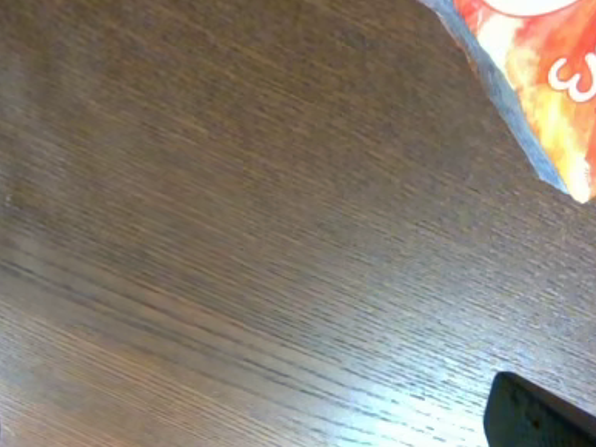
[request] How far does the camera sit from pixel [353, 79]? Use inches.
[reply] approx. 6.4 inches
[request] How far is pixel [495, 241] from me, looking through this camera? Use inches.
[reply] approx. 7.0 inches
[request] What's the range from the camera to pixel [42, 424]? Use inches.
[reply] approx. 8.6 inches
